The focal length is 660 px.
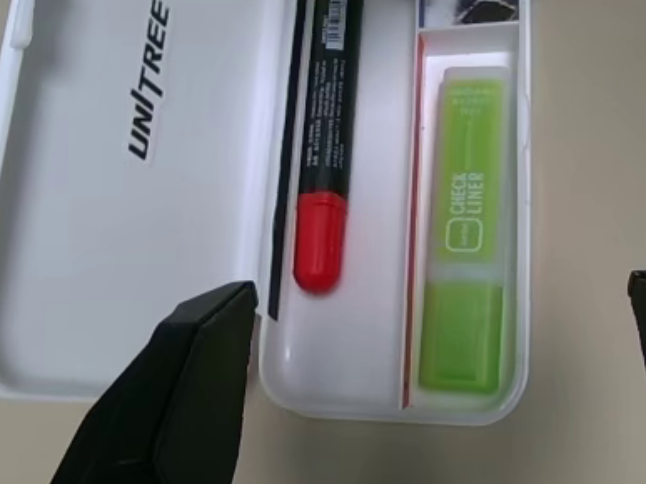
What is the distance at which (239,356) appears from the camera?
11.9 centimetres

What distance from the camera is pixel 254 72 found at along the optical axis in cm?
25.0

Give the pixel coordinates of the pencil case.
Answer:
(373,359)

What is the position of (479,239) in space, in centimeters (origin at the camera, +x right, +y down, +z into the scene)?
(5.2, -0.1, 21.7)

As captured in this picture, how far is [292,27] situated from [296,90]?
25 millimetres

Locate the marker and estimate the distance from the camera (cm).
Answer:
[329,124], 23.6 cm

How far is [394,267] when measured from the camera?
0.23 m

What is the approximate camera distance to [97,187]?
0.20 meters

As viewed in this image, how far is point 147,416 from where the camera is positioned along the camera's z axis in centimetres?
8.6

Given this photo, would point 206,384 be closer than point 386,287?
Yes

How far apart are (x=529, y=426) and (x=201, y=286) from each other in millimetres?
115

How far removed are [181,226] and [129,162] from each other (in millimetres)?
25

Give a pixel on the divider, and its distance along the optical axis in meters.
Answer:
(421, 209), 0.231 meters

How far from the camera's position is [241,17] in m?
0.25

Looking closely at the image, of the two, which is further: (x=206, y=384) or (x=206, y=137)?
(x=206, y=137)

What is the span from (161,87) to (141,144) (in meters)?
0.02

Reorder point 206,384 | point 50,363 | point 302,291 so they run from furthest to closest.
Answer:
1. point 302,291
2. point 50,363
3. point 206,384

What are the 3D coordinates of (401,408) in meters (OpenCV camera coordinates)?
(0.026, 0.054, 0.212)

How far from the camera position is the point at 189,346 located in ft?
0.33

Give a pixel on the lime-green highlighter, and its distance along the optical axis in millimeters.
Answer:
[464, 224], 220 millimeters

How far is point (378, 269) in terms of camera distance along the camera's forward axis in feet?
0.75
